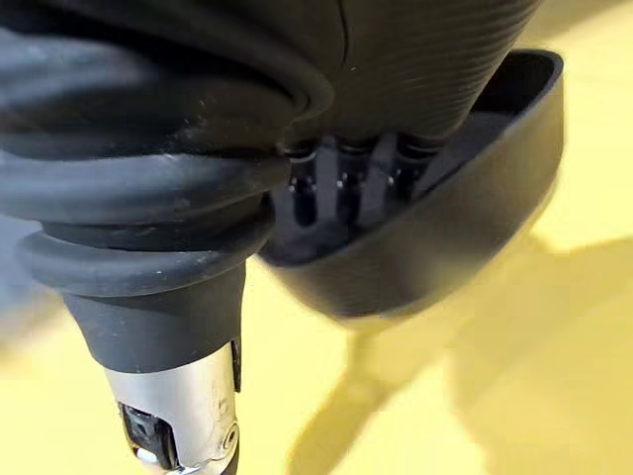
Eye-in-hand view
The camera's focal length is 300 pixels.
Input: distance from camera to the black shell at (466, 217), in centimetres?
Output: 9.6 centimetres.
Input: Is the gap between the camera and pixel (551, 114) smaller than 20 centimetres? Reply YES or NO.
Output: YES.
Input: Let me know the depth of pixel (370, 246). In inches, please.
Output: 3.7 inches.
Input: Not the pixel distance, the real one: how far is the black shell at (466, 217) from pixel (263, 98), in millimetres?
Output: 75 millimetres.
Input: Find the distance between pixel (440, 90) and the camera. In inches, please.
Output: 2.6 inches.
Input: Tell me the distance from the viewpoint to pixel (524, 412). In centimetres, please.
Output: 8.5 centimetres.
